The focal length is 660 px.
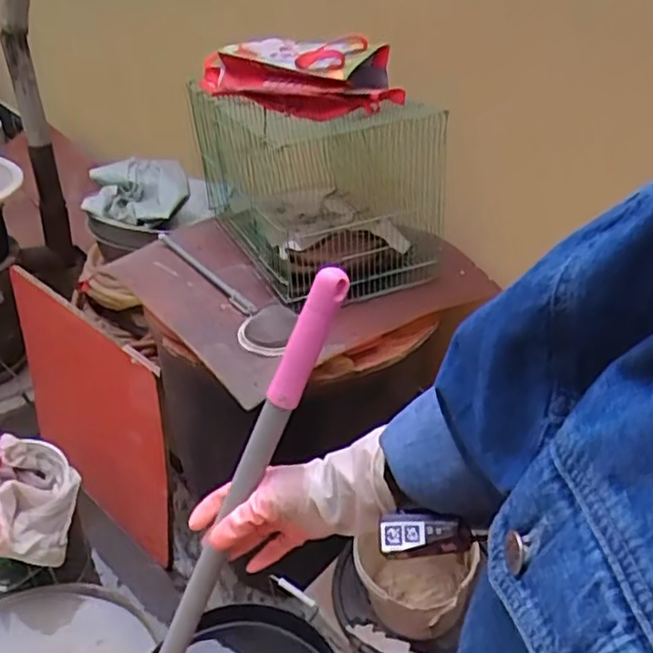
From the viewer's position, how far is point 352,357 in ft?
3.771

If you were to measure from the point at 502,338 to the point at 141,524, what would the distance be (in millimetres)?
1658

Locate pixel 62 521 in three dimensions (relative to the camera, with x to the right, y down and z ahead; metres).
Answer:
(-0.627, 0.462, 1.560)

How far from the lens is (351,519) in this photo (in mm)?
574

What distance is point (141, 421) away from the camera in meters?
1.753

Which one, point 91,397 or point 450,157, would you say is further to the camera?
point 91,397

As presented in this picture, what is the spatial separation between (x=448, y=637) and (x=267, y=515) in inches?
35.10

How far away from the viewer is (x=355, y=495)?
0.559 m

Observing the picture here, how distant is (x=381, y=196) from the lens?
1.280 m

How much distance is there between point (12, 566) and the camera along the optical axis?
165.1cm

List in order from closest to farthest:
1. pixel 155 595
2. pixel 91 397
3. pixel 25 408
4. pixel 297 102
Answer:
1. pixel 297 102
2. pixel 91 397
3. pixel 155 595
4. pixel 25 408

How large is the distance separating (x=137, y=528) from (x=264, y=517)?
1.350 m

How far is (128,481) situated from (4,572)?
362 mm

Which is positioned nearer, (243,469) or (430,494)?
(430,494)

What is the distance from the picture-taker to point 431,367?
165.0 centimetres

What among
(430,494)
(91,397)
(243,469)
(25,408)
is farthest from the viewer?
(25,408)

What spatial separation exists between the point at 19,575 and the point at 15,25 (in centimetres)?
149.7

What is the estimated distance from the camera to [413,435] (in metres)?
0.515

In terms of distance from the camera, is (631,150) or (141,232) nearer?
(631,150)

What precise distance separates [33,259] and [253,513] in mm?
2109

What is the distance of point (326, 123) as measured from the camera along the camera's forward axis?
3.955ft

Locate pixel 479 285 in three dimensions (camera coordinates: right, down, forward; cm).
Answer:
(33.8, -9.0, 145.5)

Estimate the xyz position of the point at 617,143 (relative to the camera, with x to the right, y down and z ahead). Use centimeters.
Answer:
(67.7, -42.5, 152.6)
